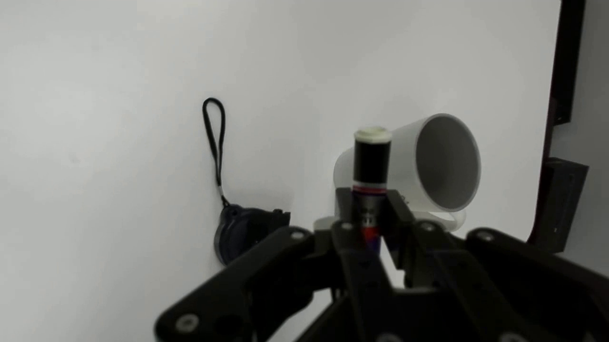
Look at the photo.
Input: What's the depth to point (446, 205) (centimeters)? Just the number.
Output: 29.9
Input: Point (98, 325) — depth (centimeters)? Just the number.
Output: 27.0
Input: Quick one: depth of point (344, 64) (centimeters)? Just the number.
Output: 41.7
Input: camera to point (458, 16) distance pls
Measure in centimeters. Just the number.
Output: 53.8
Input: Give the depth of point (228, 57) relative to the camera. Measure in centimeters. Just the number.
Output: 34.6
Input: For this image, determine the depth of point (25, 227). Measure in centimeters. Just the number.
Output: 25.5
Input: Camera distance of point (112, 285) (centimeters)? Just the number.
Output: 27.8
